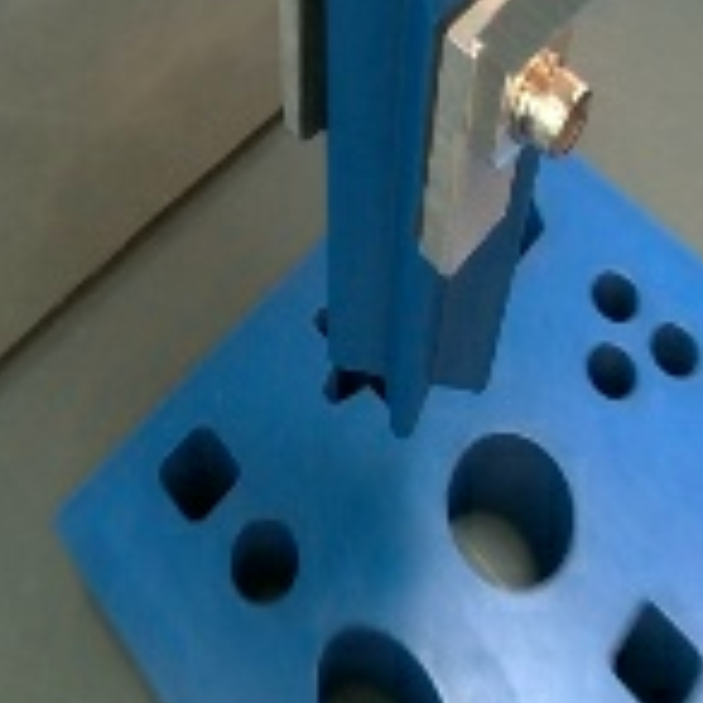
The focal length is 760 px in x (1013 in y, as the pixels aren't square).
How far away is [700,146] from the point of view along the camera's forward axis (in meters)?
0.395

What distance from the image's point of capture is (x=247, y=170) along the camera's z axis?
0.382m

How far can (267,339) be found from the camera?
279mm

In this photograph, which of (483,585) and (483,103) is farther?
(483,585)

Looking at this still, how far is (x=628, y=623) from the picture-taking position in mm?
238

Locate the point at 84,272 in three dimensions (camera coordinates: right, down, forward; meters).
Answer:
(-0.122, -0.027, 0.342)

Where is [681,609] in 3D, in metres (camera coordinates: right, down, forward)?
(0.104, 0.061, 0.240)

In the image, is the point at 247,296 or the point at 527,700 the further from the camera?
the point at 247,296

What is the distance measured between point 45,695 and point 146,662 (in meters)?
0.069

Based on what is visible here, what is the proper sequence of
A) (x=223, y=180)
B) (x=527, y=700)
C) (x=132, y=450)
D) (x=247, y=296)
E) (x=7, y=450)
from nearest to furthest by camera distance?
(x=527, y=700) < (x=132, y=450) < (x=7, y=450) < (x=247, y=296) < (x=223, y=180)

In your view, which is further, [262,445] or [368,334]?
[262,445]

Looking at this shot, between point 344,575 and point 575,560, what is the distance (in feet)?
0.245

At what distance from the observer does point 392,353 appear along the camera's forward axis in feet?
0.590

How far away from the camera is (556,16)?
10.3 centimetres

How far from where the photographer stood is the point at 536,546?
0.290 meters

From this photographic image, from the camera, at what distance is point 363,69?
0.138 meters

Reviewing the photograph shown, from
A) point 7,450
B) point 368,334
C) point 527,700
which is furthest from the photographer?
point 7,450

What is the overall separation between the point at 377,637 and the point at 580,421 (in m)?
0.091

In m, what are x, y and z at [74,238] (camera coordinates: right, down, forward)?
(-0.125, -0.039, 0.338)

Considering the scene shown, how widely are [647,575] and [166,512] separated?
6.17 inches

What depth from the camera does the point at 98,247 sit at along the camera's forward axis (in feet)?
1.130

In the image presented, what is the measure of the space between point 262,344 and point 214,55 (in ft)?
0.480
